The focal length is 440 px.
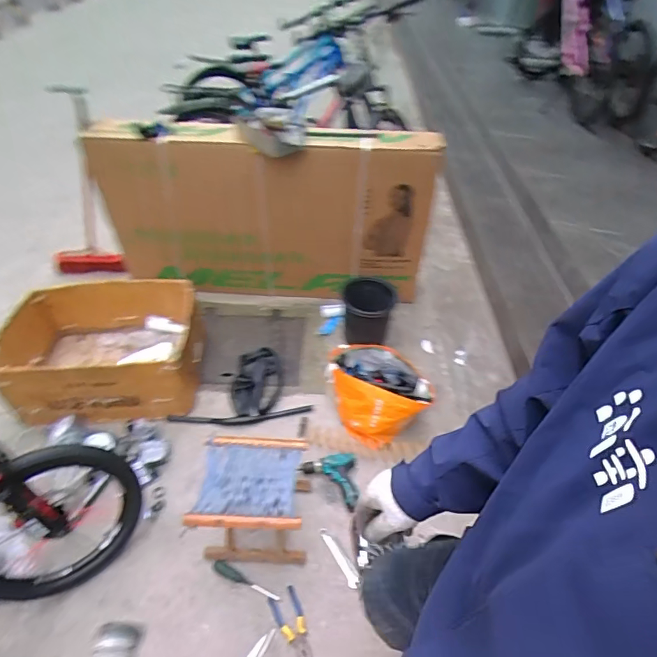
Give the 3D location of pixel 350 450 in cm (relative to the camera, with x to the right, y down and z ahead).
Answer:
(7.8, 43.3, 156.3)

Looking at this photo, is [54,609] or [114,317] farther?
[114,317]

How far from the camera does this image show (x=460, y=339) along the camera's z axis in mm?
1937

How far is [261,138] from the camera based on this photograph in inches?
60.58

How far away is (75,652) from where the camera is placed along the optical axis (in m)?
1.11

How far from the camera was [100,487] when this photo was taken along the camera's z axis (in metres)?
1.29

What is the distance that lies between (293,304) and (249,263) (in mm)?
282

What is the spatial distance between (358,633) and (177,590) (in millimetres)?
513

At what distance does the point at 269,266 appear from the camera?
2.02m

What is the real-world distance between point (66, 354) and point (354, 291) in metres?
1.17

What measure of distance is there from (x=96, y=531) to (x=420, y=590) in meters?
0.97

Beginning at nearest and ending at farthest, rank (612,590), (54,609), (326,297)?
(612,590), (54,609), (326,297)

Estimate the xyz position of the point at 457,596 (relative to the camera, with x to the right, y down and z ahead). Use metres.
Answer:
(0.117, 0.242, 0.397)

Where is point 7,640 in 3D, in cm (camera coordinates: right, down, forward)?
(-82.3, 80.0, 112.5)

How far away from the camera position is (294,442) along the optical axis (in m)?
1.29

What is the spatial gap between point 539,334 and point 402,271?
24.78 inches

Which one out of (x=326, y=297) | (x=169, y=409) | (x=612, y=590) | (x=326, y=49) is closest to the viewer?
(x=612, y=590)

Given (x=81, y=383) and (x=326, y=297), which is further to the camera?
(x=326, y=297)

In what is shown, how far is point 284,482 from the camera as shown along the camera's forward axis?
121.6 centimetres

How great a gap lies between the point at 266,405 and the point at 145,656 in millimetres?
807

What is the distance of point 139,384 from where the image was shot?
4.995 feet

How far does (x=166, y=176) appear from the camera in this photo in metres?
1.71
